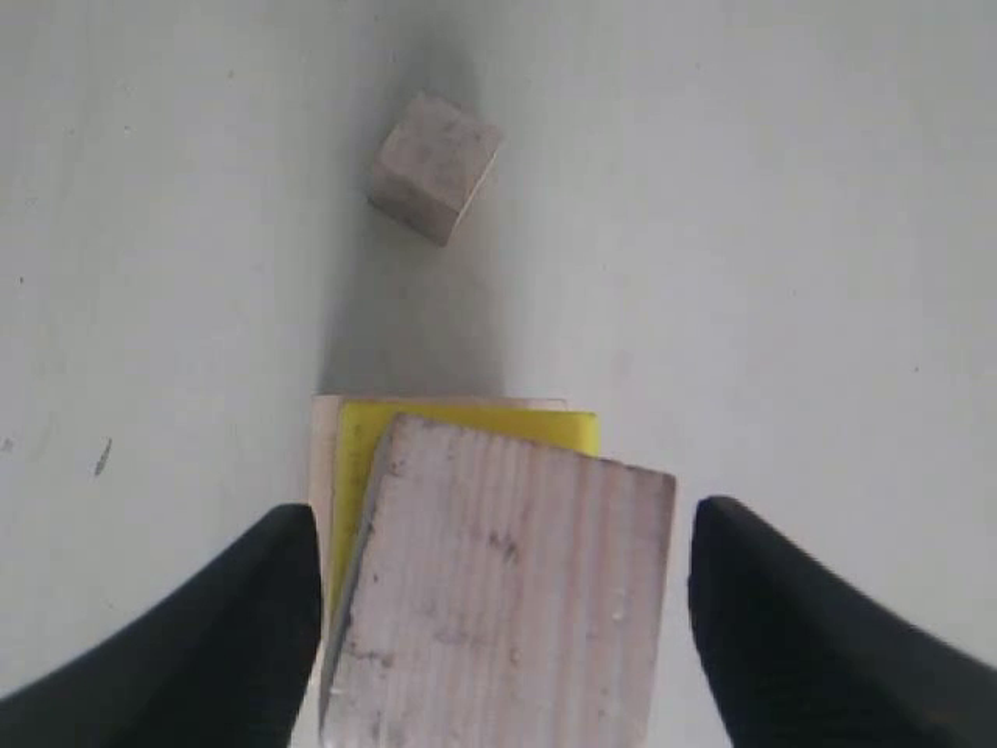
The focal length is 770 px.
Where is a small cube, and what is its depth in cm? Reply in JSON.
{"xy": [438, 155], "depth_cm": 30.4}
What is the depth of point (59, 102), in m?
0.318
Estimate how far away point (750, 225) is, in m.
0.378
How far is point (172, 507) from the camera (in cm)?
29.4
